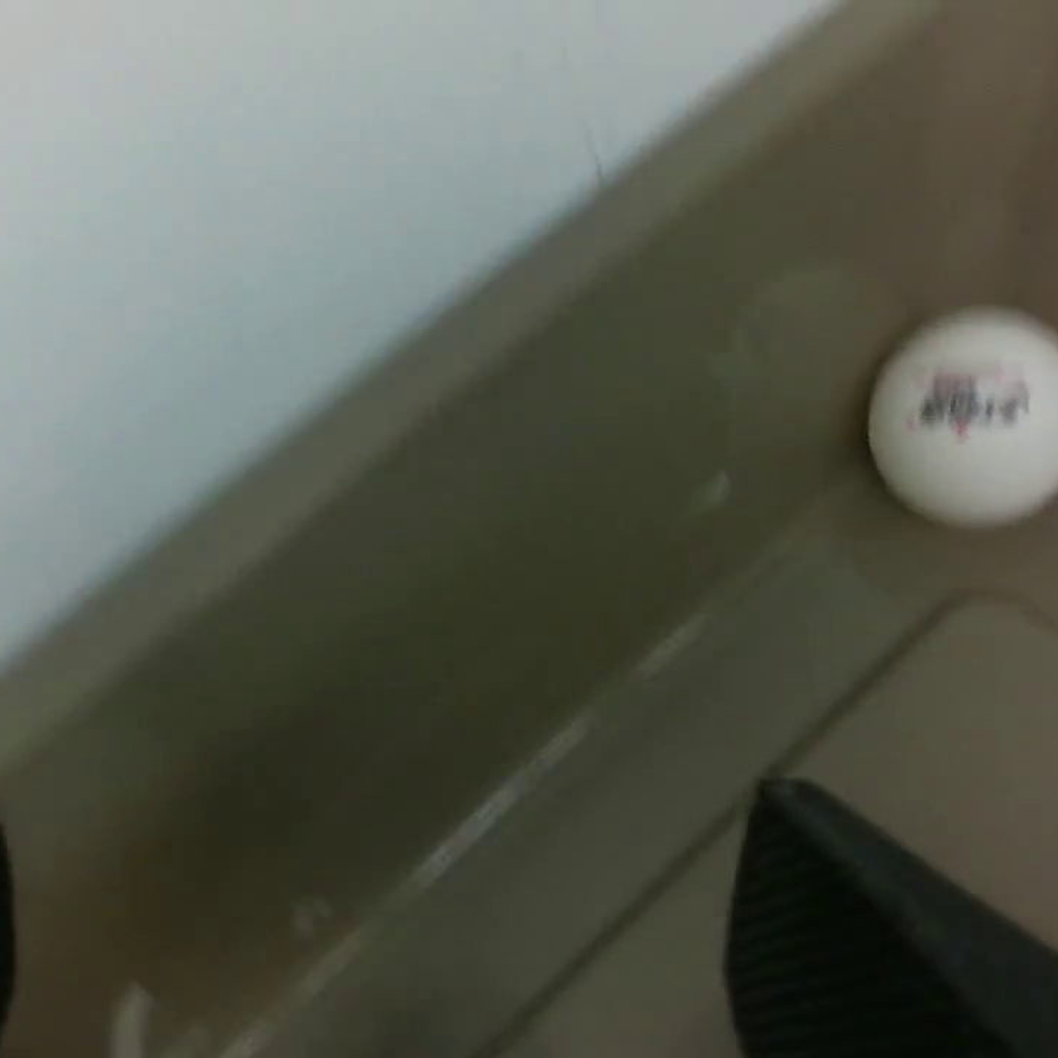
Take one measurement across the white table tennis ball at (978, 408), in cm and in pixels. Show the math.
Actual size: about 4.7 cm
Edges: (978, 307), (978, 526)
Size in the image = 526 - 307 = 219 px
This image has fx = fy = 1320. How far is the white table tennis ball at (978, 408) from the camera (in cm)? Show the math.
Distance from the camera = focal length * actual size / size in the image = 1320 * 4.7 / 219 = 28.3 cm
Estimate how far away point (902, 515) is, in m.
0.30
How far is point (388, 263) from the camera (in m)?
0.21
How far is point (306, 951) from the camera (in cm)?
25.9
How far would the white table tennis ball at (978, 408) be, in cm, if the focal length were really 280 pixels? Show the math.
Distance from the camera = focal length * actual size / size in the image = 280 * 4.7 / 219 = 6.0 cm
